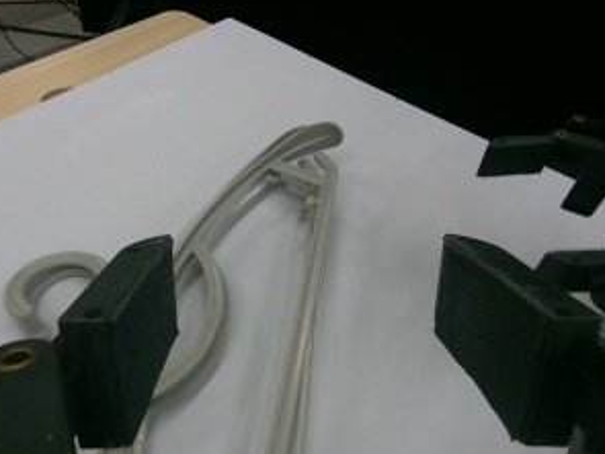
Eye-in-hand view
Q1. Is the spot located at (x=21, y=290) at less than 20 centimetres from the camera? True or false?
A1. False

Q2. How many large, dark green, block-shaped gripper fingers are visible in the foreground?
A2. Two fingers.

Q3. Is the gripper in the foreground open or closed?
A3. Open.

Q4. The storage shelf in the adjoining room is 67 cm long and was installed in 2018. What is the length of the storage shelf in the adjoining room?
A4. The storage shelf is 67 cm long.

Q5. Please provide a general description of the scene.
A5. A light grey object with long, slender arms and curved sections lies on a white surface. Dark green gripper parts appear in the foreground and on the right. A strip of light wood is visible at the upper left, and the background is mostly dark.

